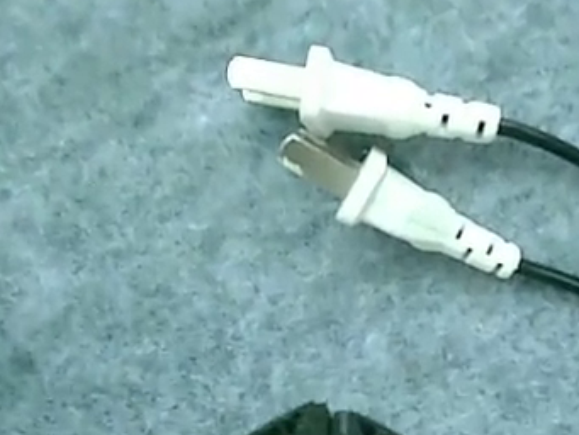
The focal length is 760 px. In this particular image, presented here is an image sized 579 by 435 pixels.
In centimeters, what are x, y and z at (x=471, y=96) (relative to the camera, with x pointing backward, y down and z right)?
(-15.7, -2.5, 3.7)

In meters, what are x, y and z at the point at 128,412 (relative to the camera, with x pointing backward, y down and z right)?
(-0.179, 0.045, -0.037)

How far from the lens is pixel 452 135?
0.149 m

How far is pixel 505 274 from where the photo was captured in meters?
0.153

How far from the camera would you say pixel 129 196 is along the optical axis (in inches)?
6.94

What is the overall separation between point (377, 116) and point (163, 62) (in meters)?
0.052

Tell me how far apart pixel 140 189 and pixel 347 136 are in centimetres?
4.7

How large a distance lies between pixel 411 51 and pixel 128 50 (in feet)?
0.199

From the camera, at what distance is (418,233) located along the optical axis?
5.89 inches

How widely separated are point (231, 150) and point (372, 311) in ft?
0.151

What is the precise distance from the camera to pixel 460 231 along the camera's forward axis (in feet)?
0.495

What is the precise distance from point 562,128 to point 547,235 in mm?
22

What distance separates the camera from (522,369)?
6.18 inches

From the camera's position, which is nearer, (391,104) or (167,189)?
(391,104)

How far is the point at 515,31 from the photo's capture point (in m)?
0.155

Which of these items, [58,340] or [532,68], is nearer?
[532,68]

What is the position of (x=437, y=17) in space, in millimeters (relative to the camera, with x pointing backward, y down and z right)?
(-159, -41, 30)

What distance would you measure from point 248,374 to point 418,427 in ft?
0.130

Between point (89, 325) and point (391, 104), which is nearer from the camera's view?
point (391, 104)

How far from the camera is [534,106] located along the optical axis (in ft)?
0.506

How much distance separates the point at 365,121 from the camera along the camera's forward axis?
149mm
